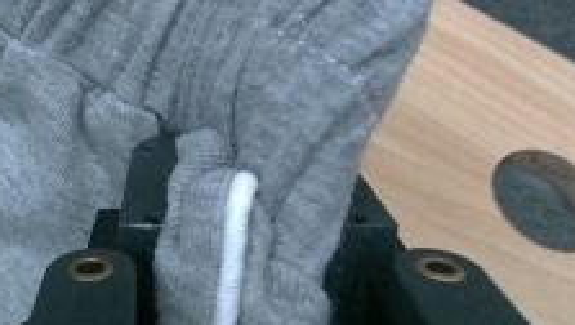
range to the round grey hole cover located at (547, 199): 278 mm
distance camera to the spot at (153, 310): 74 mm
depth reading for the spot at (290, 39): 81 mm
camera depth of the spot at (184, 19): 88 mm
